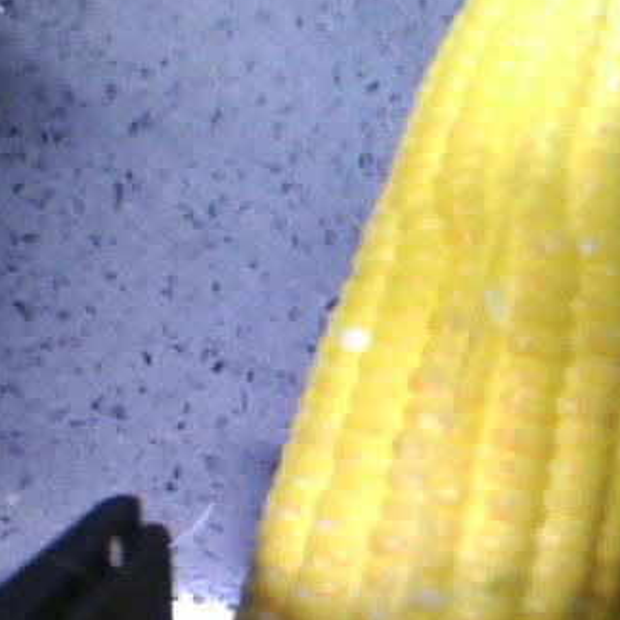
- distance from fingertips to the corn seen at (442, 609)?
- About 1.3 cm.
